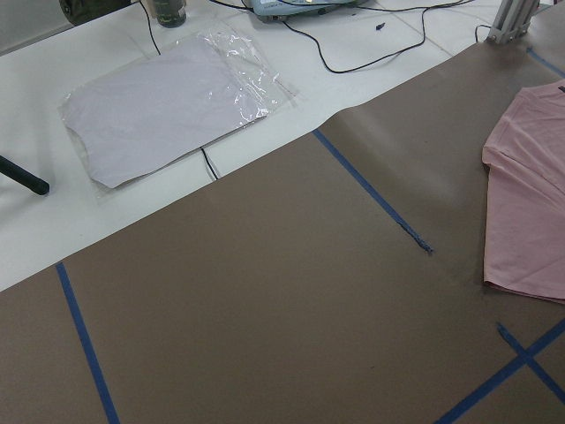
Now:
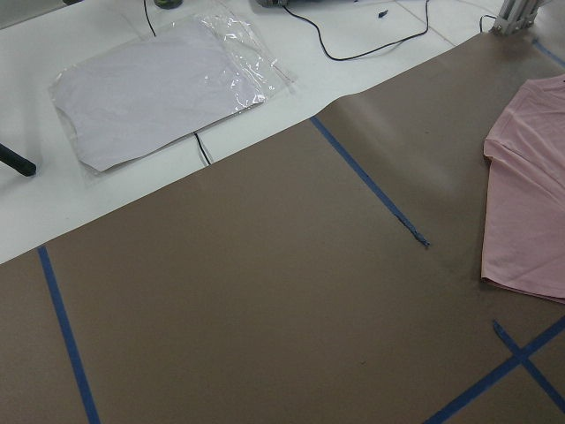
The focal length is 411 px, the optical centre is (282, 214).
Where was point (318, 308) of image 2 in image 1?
[327, 315]
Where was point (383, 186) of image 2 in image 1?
[386, 195]
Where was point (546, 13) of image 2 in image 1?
[539, 22]
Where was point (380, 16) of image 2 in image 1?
[377, 28]
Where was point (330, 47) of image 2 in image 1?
[330, 60]
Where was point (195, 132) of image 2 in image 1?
[202, 148]
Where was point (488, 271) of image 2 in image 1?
[491, 275]
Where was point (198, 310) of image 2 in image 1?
[212, 320]
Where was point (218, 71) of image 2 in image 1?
[222, 87]
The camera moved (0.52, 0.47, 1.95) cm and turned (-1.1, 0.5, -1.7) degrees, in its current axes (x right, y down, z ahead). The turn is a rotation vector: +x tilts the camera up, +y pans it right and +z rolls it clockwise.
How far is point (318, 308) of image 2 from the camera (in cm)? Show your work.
Same point in image 1: (327, 315)
Lens distortion: small
Without the rotation = (327, 315) rotated by (1.1, -0.5, 1.7) degrees = (320, 308)
Parallax in x = 320 - 318 = 2 px, too small to triangulate
Depth ~ 46.0 cm
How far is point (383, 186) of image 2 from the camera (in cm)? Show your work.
Same point in image 1: (386, 195)
Lens distortion: small
Without the rotation = (386, 195) rotated by (1.1, -0.5, 1.7) degrees = (383, 190)
Parallax in y = 190 - 186 = 4 px, too small to triangulate
Depth ~ 53.9 cm
